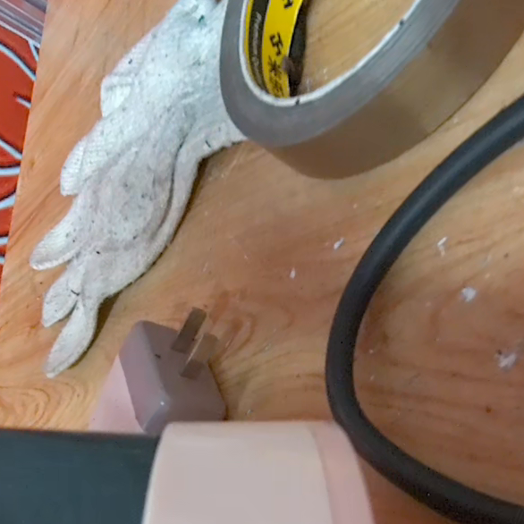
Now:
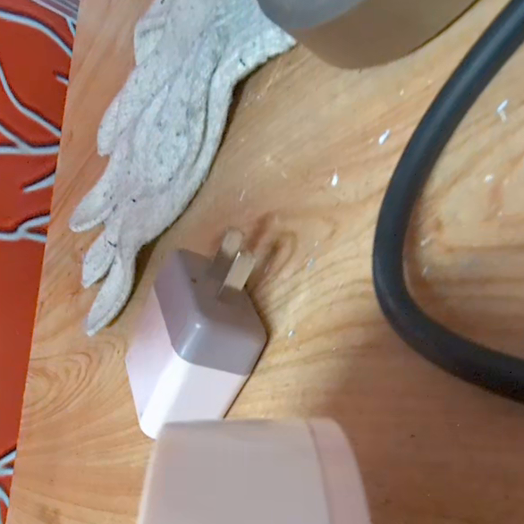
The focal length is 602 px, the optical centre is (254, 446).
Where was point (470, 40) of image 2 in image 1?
[416, 173]
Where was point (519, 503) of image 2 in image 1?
out of view
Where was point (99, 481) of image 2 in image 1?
hidden
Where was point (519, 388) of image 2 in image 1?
[450, 506]
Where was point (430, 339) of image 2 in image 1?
[375, 448]
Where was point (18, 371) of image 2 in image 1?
out of view
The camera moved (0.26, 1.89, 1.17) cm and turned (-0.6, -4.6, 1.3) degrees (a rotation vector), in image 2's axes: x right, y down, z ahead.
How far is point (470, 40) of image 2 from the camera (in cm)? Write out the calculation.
In image 1: (416, 173)
Lens distortion: small, but non-square pixels can throw off triangulation
Depth by eye: about 13.6 cm
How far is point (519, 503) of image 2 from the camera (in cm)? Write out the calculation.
In image 1: out of view, so can't triangulate
Depth by eye: about 10.8 cm
